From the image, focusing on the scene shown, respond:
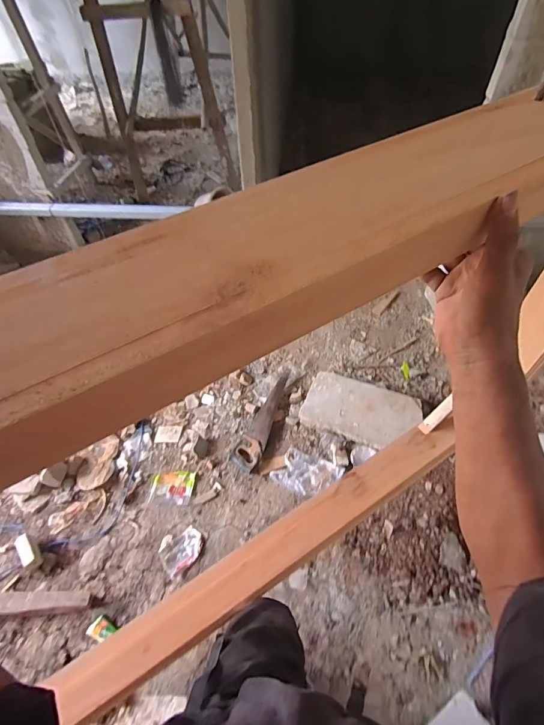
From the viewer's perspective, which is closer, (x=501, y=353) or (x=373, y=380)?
(x=501, y=353)

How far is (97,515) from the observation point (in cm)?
147.0

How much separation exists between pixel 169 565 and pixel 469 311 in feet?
4.492

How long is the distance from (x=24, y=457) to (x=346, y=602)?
132.9 centimetres

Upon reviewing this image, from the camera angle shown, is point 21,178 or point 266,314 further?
point 21,178

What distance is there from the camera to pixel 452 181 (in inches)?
10.79

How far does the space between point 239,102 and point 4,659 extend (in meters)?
2.172

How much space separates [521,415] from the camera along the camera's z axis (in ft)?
0.988

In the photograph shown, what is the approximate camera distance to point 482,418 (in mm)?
314

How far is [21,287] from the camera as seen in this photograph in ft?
0.724

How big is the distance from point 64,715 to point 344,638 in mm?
801

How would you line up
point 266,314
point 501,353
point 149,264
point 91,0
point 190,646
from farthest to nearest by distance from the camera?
point 91,0 > point 190,646 > point 501,353 > point 149,264 > point 266,314

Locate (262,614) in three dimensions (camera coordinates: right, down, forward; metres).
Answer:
(-0.019, 0.505, 0.770)

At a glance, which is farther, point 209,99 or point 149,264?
point 209,99

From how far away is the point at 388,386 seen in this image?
170.8 centimetres

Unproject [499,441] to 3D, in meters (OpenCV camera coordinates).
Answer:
(0.181, 0.063, 0.306)

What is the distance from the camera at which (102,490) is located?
1.524 m

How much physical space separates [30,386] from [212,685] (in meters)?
0.601

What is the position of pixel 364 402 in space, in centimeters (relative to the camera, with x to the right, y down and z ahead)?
(38.2, 16.6, 159.4)

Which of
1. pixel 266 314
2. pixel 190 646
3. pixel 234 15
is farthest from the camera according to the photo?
pixel 234 15

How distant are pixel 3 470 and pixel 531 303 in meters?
0.934

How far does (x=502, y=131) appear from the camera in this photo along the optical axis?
31.9 centimetres

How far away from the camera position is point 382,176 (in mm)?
280
